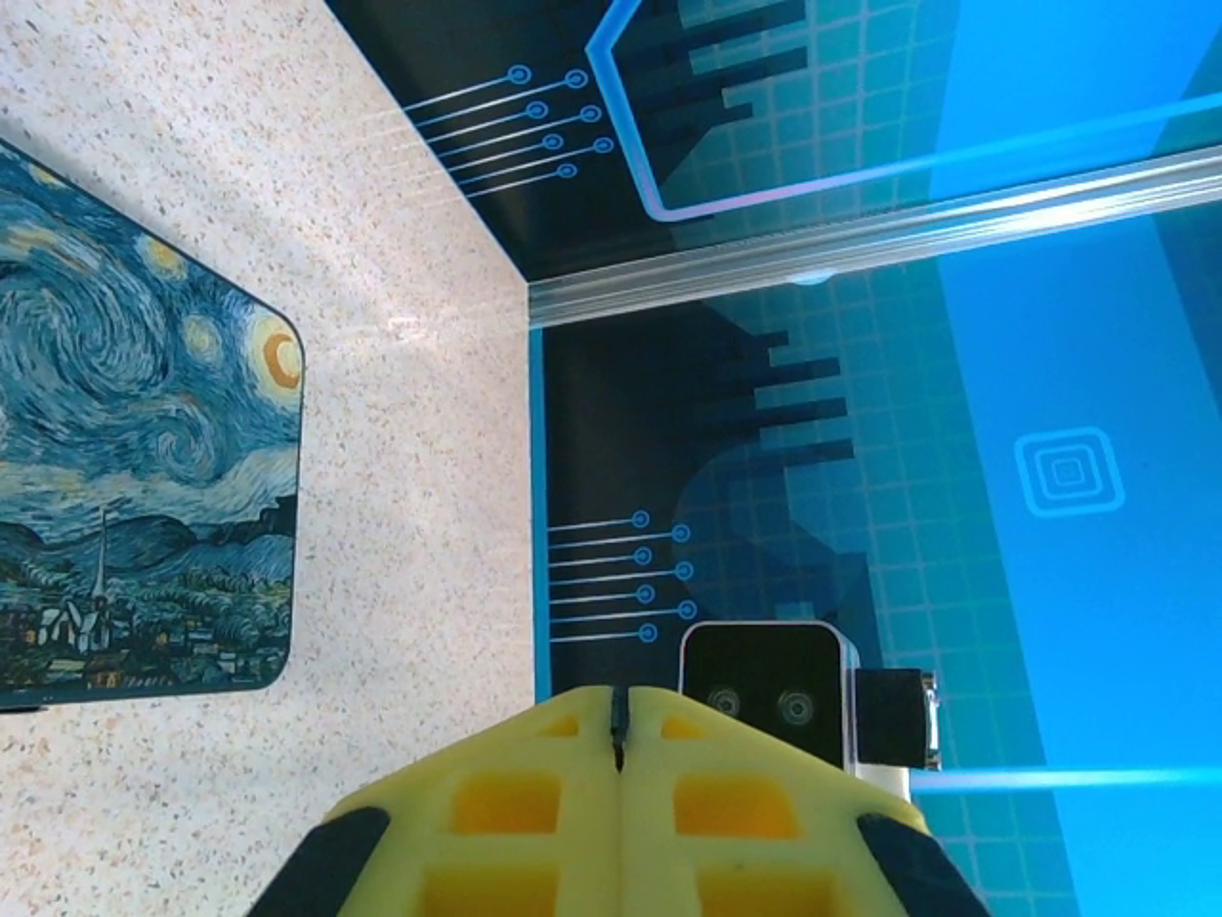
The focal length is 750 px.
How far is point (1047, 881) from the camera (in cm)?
56.2
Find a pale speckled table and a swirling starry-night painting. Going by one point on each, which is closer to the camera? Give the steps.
Pale speckled table: at (382, 249), depth ≈ 49.4 cm
Swirling starry-night painting: at (134, 440), depth ≈ 19.7 cm
Compare the depths: 19.7 < 49.4
Answer: swirling starry-night painting
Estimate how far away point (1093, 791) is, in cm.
57.1
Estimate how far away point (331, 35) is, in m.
0.464
